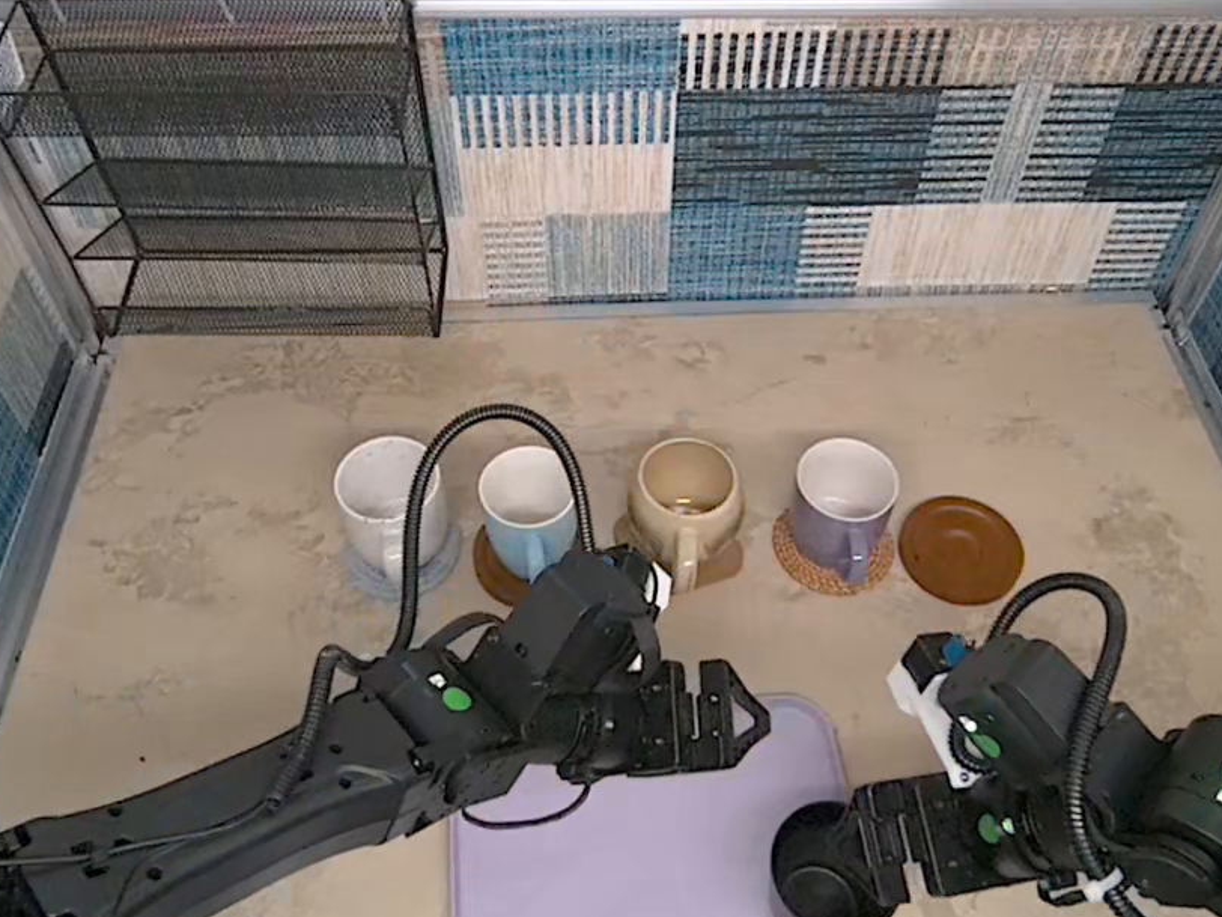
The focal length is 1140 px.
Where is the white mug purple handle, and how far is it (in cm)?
(845, 488), 101.5 cm
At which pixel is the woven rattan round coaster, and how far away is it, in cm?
(816, 575), 101.2 cm
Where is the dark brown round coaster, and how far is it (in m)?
(966, 553), 1.029 m
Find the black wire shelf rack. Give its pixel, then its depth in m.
(200, 164), 1.115 m
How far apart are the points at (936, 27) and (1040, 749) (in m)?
0.695
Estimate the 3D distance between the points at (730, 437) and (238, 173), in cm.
55.1
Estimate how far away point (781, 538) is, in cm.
104.3
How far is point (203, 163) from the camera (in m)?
1.111
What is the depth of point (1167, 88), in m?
1.071
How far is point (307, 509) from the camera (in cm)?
107.2
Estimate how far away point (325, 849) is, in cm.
53.9
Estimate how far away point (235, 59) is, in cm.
102.9
